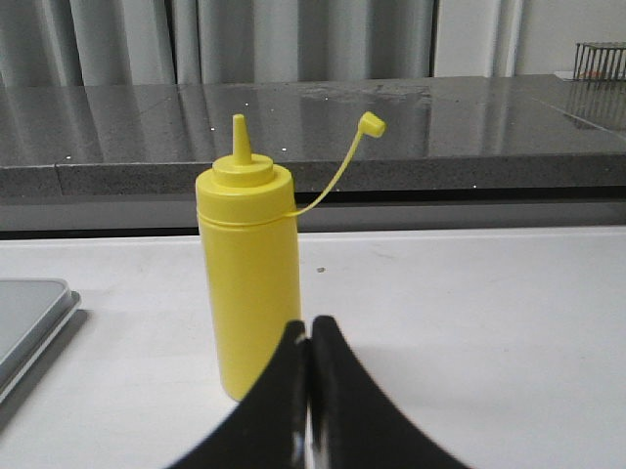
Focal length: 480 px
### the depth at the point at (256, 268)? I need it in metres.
Its depth is about 0.296 metres.

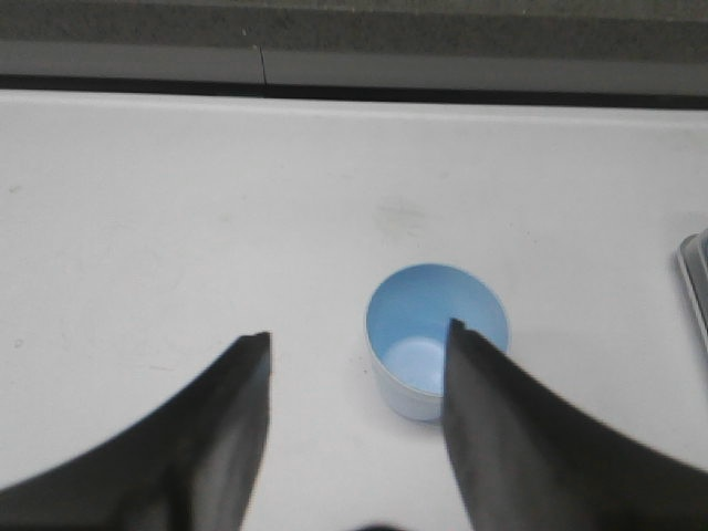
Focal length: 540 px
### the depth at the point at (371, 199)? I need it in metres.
Its depth is about 0.427 metres.

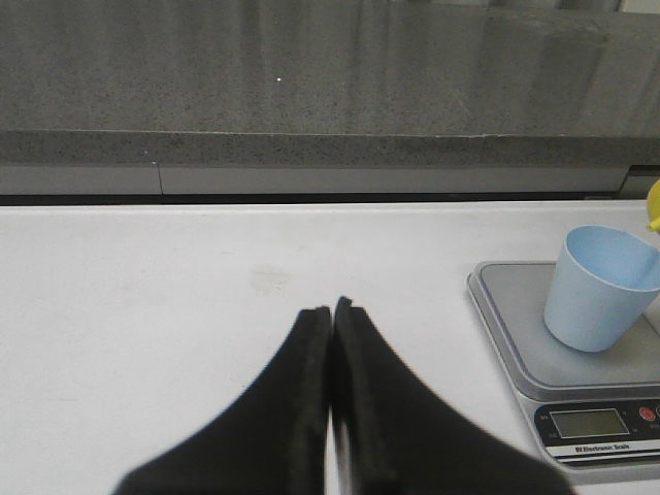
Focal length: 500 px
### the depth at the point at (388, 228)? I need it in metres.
Its depth is about 0.586 metres.

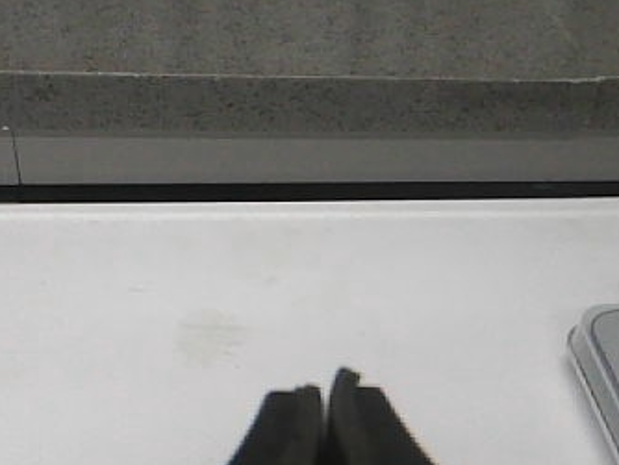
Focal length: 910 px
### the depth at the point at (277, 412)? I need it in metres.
Its depth is about 0.113 metres.

